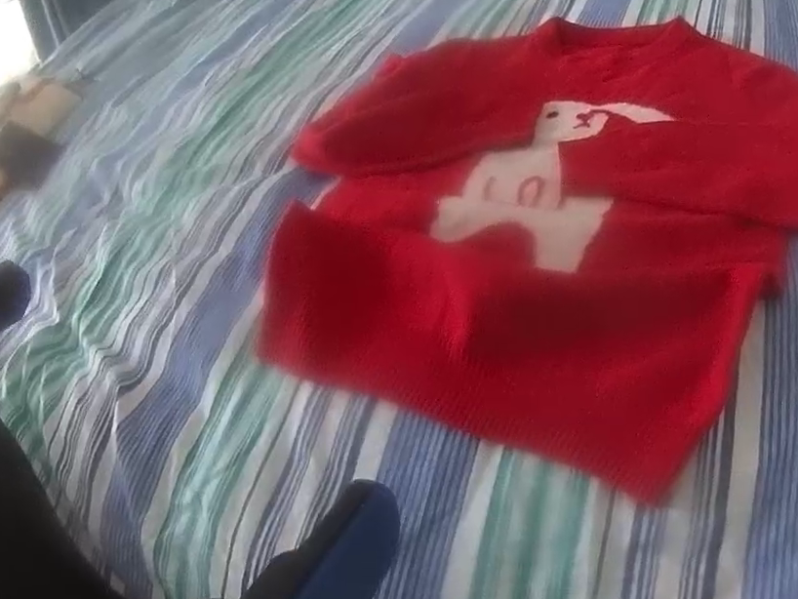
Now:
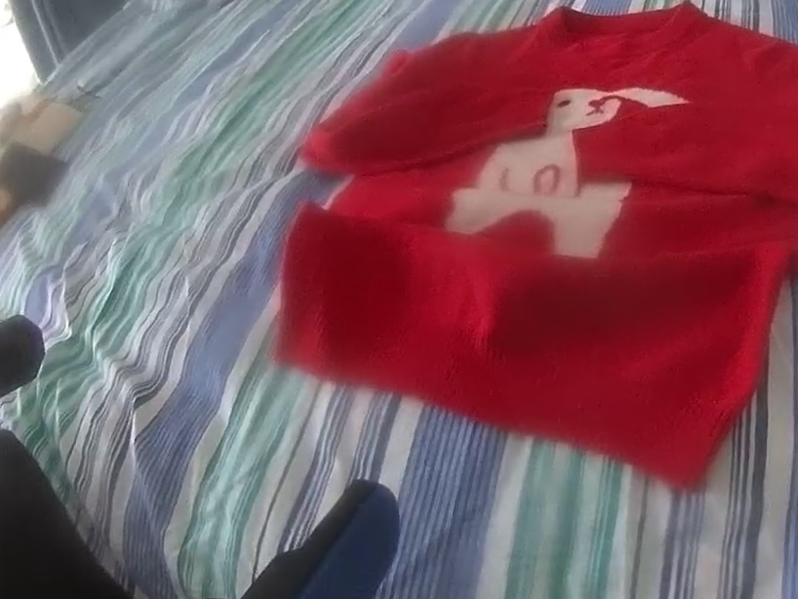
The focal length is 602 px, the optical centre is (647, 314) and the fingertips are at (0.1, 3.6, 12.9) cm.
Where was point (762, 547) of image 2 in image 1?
[722, 562]
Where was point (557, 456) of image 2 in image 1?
[526, 464]
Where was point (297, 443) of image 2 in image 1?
[274, 440]
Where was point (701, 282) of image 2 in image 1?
[676, 300]
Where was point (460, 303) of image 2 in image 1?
[439, 311]
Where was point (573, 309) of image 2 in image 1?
[548, 321]
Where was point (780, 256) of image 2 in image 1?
[755, 277]
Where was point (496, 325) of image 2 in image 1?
[472, 333]
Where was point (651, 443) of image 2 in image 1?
[619, 456]
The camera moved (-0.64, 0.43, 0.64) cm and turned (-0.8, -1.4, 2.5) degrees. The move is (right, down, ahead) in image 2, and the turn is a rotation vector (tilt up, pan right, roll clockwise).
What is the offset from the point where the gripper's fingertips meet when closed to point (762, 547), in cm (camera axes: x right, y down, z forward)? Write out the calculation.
In image 1: (722, 562)
Lens distortion: too large to triangulate
Estimated depth ≈ 27.1 cm
Right of the camera ≈ 5.5 cm
Down from the camera ≈ 11.3 cm
From the fingertips = (right, down, depth) - fingertips = (5.5, 11.3, 27.1) - (0.1, 3.6, 12.9) = (5.4, 7.7, 14.2) cm
Between the fingers? no
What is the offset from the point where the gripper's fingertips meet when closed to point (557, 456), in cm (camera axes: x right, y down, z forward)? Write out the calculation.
In image 1: (526, 464)
Lens distortion: small
Without the rotation = (526, 464) rotated by (0.8, 1.4, -2.5) degrees = (548, 459)
Shift in x = 548 - 557 = -9 px, too small to triangulate
Estimated depth ≈ 29.2 cm
Right of the camera ≈ -4.5 cm
Down from the camera ≈ 7.1 cm
From the fingertips = (right, down, depth) - fingertips = (-4.5, 7.1, 29.2) - (0.1, 3.6, 12.9) = (-4.6, 3.5, 16.3) cm
Between the fingers? no
